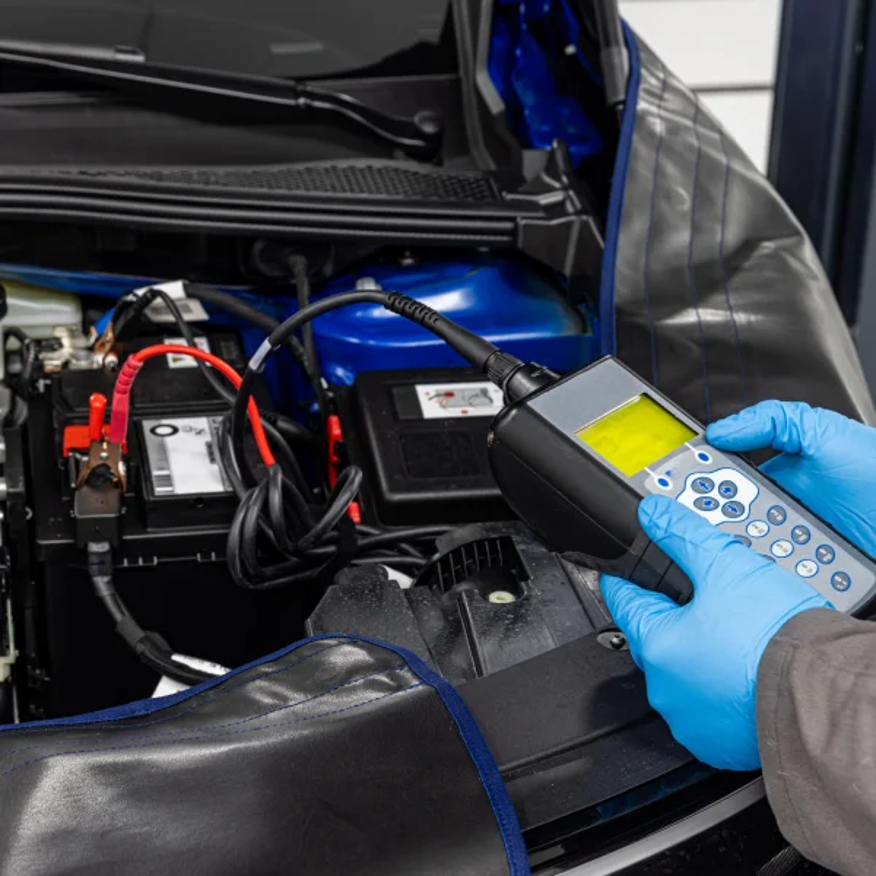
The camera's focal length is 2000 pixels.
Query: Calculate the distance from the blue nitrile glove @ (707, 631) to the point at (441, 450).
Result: 12.1 in
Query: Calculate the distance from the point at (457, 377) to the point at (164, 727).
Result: 16.2 in
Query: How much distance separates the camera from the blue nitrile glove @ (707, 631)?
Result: 36.5 in
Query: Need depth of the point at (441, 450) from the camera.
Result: 47.1 in
